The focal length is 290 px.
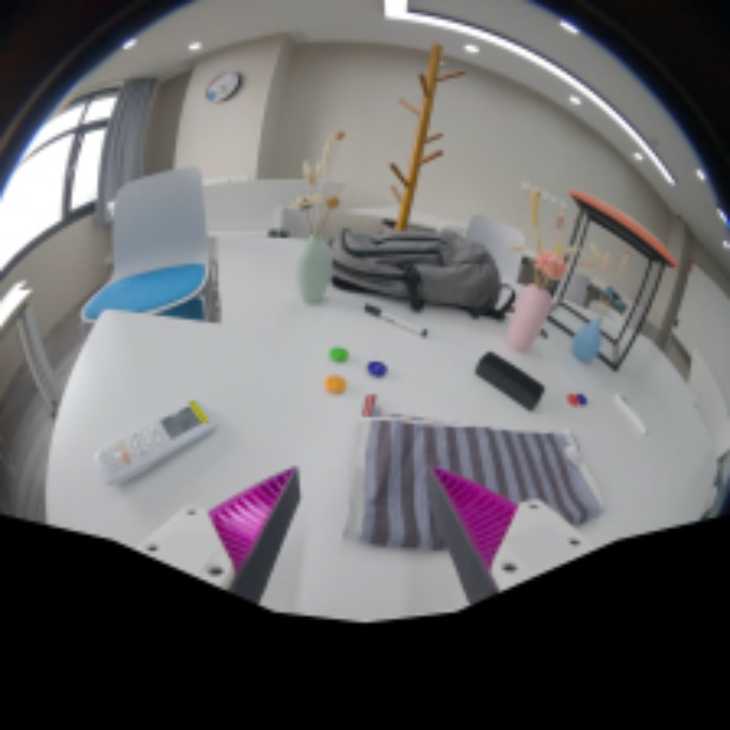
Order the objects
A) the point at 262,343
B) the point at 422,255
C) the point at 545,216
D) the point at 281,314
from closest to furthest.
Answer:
the point at 262,343
the point at 281,314
the point at 422,255
the point at 545,216

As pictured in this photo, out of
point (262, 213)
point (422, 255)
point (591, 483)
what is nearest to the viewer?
point (591, 483)

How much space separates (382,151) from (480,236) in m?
1.378

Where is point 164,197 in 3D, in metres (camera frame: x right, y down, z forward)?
(-0.715, -0.594, 0.677)

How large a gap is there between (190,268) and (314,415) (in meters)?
0.784

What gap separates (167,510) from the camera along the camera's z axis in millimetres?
204

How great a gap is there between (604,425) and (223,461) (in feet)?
2.203

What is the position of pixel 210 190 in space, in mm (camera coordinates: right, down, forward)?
(-821, -916, 1126)

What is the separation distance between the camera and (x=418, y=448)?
32.7cm

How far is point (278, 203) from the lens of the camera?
1.261 meters

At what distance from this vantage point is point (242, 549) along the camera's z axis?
8.1 centimetres

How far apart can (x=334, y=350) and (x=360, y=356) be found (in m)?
0.046

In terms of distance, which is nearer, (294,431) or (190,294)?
(294,431)

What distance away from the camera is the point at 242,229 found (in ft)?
4.307

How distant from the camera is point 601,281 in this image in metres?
2.305

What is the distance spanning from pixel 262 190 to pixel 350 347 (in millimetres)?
1228

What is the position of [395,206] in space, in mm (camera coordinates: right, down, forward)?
(279, -1438, 2325)

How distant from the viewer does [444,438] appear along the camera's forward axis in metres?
0.346

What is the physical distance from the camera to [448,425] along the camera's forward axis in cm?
36.7

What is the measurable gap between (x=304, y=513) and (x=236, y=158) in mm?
2585

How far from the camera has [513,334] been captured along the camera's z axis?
1.895 feet

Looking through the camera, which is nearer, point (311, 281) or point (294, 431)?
point (294, 431)

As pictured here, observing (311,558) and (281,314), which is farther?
(281,314)
